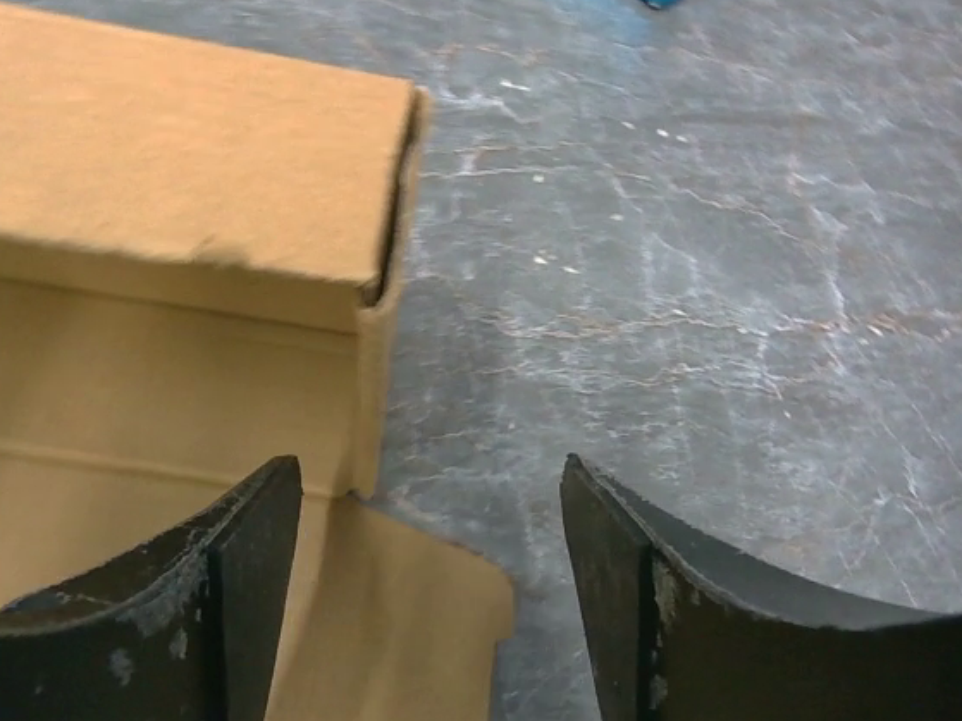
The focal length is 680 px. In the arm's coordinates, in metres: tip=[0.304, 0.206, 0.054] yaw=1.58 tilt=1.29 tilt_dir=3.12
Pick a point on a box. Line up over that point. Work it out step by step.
Box: pixel (81, 398)
Spot straight below the gripper: (413, 515)
Offset right in the image ≈ -0.093 m
Offset up in the image ≈ 0.031 m
Image right, in the arm's axes = (cos(yaw), sin(yaw)) = (cos(1.58), sin(1.58)) = (-0.009, 1.000)
Image up, in the arm's axes = (-sin(yaw), cos(yaw)) = (-1.000, -0.009)
Move = offset right × image right + offset up × image up = -0.093 × (-0.009, 1.000) + 0.031 × (-1.000, -0.009) = (-0.030, -0.093) m
New position = tip + move = (0.304, 0.206) + (-0.030, -0.093) = (0.274, 0.113) m
Distance to move = √((-0.030)² + (-0.093)²) = 0.098 m
Lined up before moving (within 0.02 m)? 0.098 ≥ 0.02, so no
